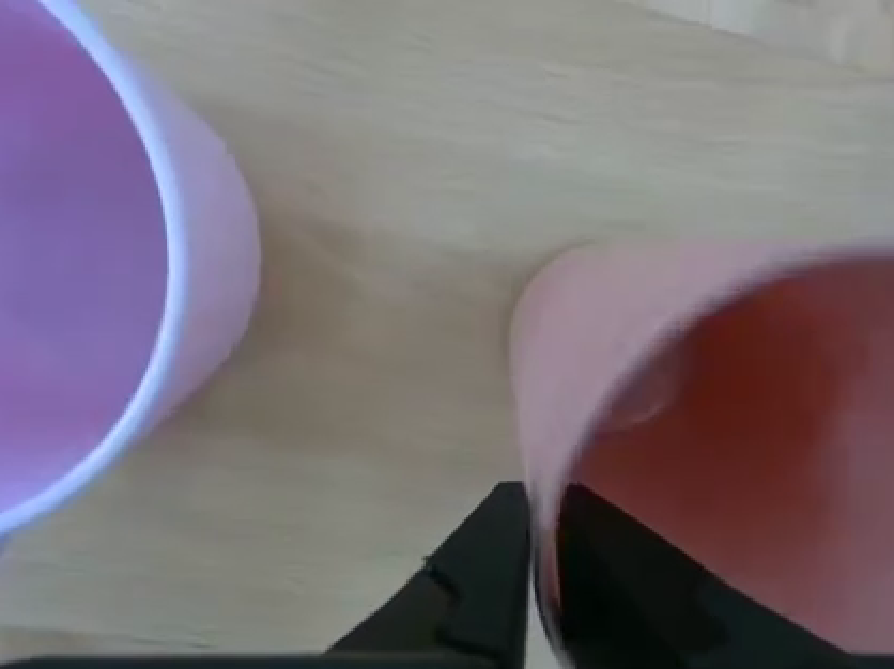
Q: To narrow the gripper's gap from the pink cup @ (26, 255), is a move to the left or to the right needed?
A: left
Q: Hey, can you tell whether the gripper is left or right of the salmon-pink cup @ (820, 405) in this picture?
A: left
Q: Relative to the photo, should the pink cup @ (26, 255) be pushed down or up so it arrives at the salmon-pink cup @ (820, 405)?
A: down
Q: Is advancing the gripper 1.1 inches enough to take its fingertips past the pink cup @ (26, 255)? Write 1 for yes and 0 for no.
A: 0
